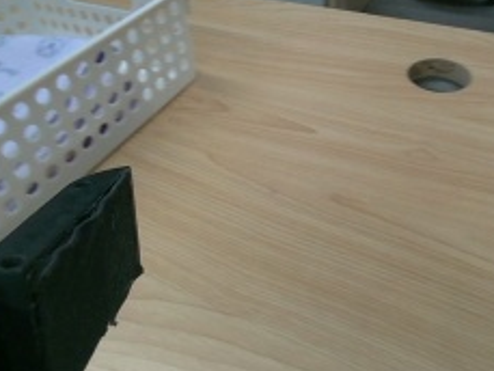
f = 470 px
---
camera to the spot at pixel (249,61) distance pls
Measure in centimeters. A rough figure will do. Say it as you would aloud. Forty centimetres.
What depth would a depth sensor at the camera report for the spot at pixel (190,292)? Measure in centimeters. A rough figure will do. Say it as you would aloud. Twenty-four centimetres.
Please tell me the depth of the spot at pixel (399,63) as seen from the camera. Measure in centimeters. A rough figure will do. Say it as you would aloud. Thirty-seven centimetres.
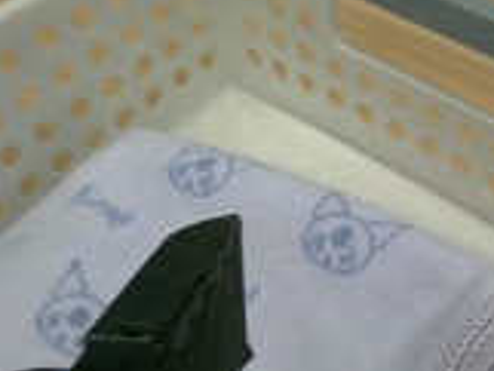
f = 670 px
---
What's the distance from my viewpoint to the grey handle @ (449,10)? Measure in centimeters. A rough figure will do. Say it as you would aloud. Twenty centimetres.
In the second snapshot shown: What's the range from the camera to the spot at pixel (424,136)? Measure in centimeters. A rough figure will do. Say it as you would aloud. Twenty-four centimetres.
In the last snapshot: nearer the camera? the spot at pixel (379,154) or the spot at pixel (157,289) The spot at pixel (157,289).
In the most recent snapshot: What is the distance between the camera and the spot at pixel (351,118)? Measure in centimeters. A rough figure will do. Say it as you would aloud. Twenty-seven centimetres.
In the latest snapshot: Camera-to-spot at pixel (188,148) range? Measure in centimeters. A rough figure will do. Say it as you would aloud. Twenty-three centimetres.
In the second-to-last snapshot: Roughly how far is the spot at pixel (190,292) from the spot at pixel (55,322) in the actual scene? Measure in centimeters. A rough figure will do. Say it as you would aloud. Eighteen centimetres.
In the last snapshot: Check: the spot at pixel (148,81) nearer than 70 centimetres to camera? Yep.
